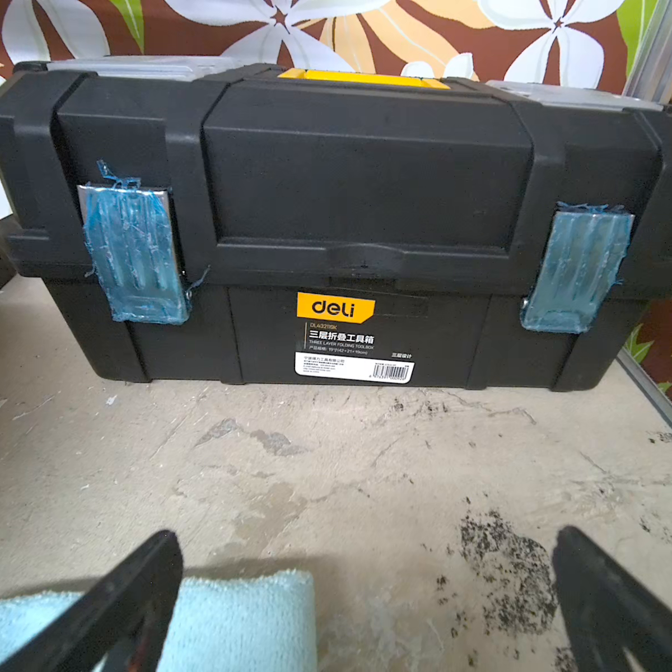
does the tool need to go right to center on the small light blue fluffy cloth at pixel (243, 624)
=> No.
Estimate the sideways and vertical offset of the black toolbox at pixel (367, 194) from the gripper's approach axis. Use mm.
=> You'd move 1 mm to the right and 60 mm up.
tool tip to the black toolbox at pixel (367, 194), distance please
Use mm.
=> About 165 mm straight-line.
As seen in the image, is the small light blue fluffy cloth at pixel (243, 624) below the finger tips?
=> Yes.
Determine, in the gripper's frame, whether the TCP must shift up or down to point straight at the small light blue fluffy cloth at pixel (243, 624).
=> Move the gripper down.
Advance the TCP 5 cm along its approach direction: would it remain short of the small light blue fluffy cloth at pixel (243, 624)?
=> No.
